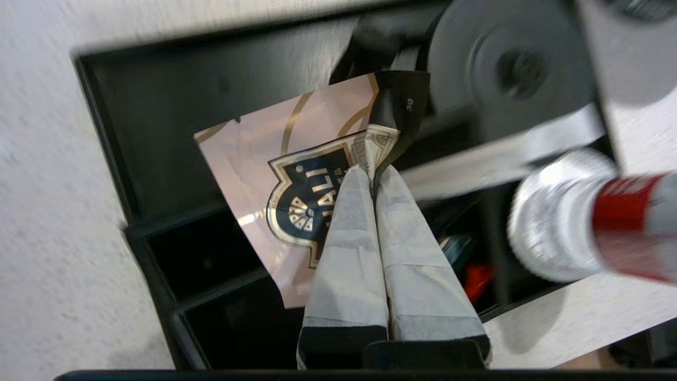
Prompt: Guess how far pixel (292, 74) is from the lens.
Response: Around 24.1 centimetres

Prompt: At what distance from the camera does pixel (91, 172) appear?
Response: Around 22.2 centimetres

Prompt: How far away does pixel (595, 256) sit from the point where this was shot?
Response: Around 20.3 centimetres

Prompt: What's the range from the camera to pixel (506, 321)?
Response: Around 27.9 centimetres

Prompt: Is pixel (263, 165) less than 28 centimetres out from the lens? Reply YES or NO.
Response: YES

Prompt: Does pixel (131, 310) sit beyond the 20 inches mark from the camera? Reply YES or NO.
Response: NO

